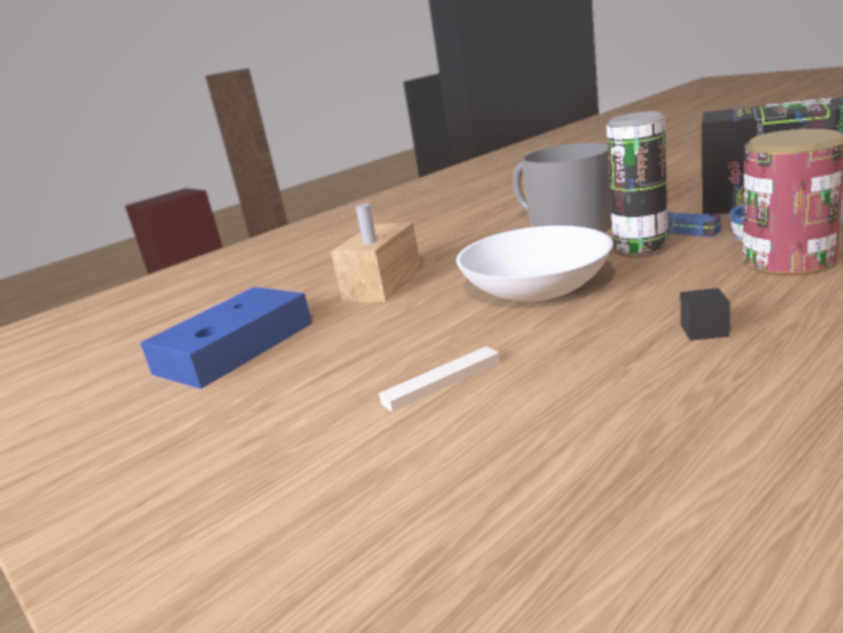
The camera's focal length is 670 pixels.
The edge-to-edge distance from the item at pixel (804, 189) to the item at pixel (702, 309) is 101 mm.
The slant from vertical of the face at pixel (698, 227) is 1°.
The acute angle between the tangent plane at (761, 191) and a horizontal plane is 90°.
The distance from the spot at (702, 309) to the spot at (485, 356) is 161 mm.
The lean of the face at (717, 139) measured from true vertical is 0°.
